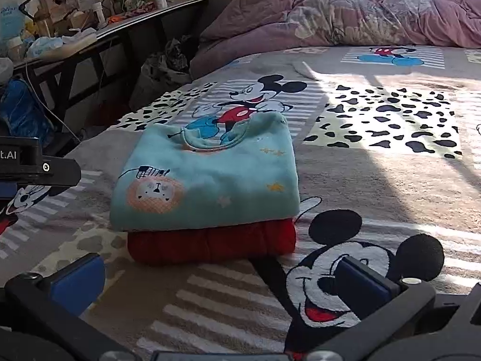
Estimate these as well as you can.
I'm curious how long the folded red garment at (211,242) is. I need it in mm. I'd guess 187 mm.
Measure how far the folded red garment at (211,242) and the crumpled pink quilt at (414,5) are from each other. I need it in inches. Just about 44.0 in.
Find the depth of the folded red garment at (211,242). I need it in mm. Estimated at 373 mm.
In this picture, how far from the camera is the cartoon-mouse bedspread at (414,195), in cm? It's roughly 40.1 cm from the lens.
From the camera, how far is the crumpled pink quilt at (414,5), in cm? Looks like 97.7 cm.
